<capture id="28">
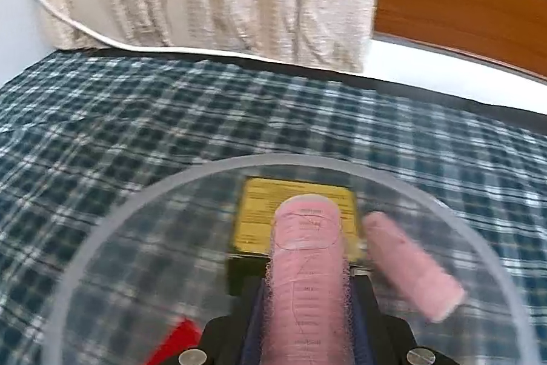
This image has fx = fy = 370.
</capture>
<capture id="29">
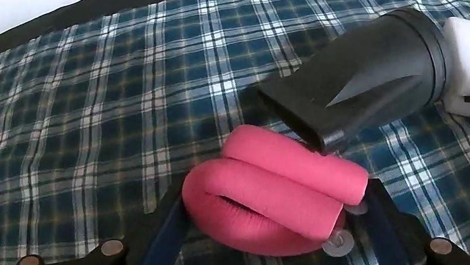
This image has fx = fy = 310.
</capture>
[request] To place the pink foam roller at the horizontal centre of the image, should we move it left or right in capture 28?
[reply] left
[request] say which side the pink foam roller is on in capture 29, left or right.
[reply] right
